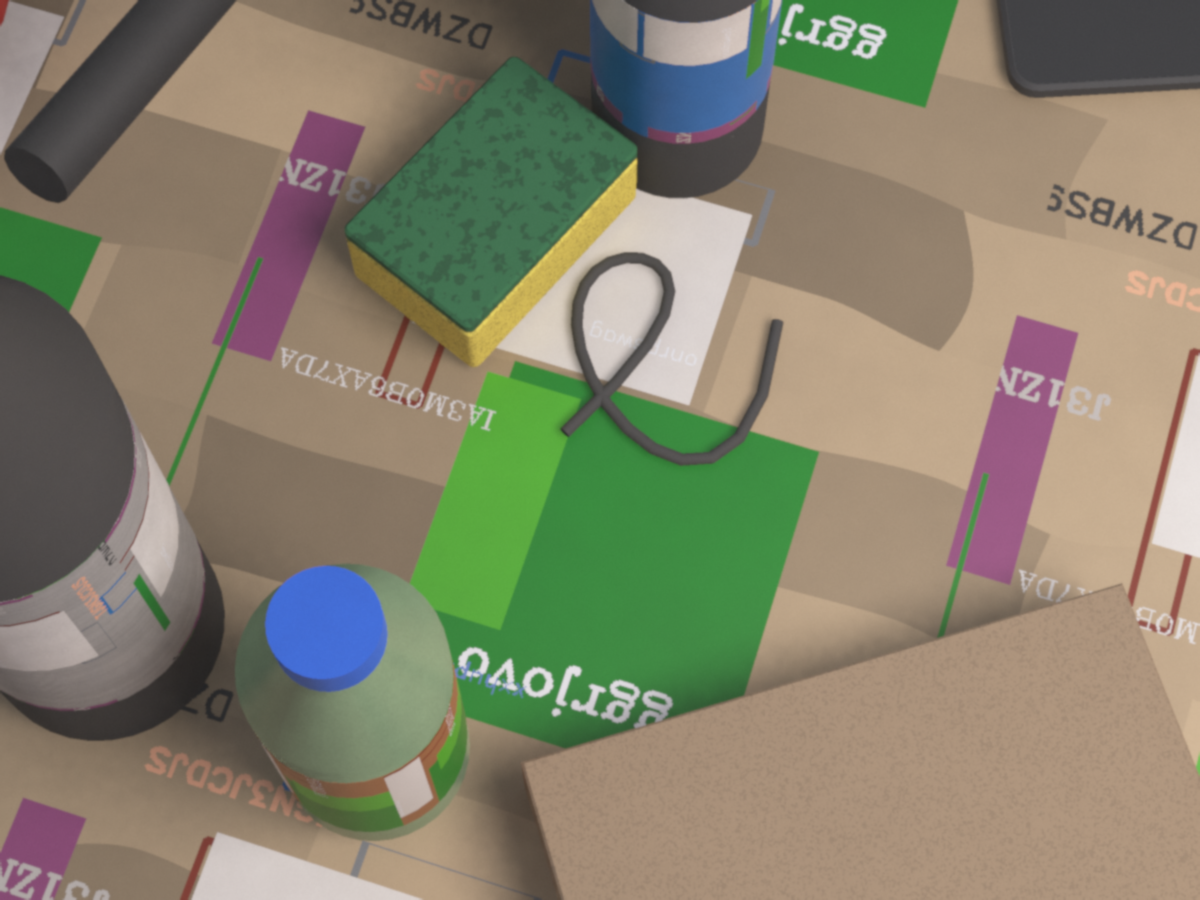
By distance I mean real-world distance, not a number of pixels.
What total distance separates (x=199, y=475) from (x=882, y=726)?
0.778ft

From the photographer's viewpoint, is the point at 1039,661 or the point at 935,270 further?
the point at 935,270

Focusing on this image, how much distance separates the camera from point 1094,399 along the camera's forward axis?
2.483ft

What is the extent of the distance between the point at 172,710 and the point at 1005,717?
257mm

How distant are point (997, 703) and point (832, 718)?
0.163ft

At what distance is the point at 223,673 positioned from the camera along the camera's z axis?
0.725 m

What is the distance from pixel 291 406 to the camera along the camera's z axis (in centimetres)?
75.7

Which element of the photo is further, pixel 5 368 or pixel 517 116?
pixel 517 116

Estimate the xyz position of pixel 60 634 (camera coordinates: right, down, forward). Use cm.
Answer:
(-14.4, 4.9, 61.2)

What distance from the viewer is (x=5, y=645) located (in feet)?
2.008

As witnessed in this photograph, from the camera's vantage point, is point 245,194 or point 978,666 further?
point 245,194

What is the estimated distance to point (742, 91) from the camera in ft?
2.382

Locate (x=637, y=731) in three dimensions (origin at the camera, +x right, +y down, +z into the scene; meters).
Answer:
(0.011, 0.084, 0.682)

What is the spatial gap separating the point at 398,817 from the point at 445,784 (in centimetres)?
1.7

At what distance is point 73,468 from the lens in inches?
21.52

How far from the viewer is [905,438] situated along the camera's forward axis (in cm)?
75.2

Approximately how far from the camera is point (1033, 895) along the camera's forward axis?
665mm
